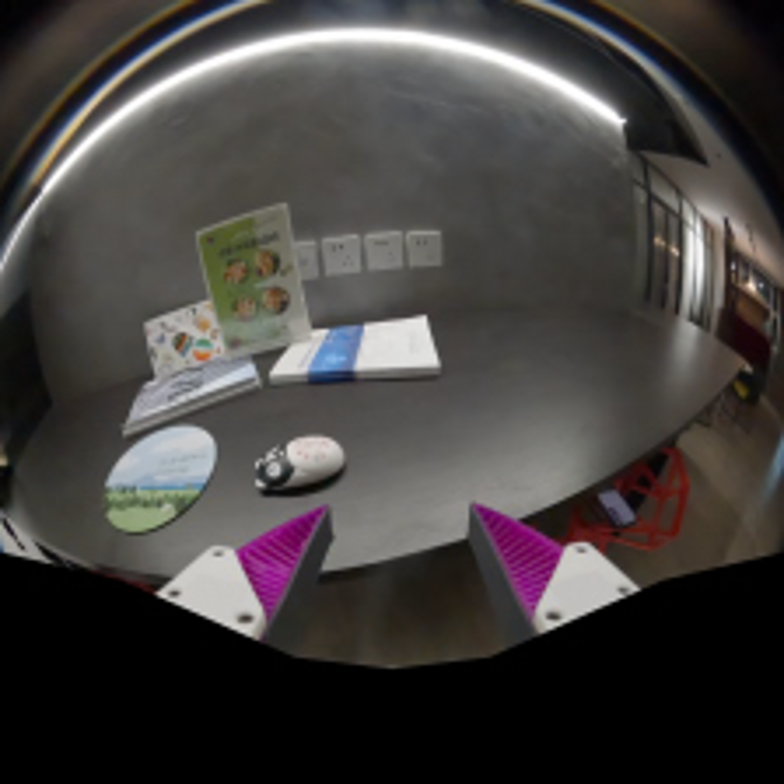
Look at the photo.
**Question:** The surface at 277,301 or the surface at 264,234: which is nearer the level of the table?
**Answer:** The surface at 277,301.

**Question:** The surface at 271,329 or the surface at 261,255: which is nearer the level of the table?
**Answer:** The surface at 271,329.

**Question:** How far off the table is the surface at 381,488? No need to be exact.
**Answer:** 0 mm.

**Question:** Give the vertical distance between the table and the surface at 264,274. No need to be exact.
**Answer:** 187 mm.

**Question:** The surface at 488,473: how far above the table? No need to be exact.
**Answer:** 0 mm.

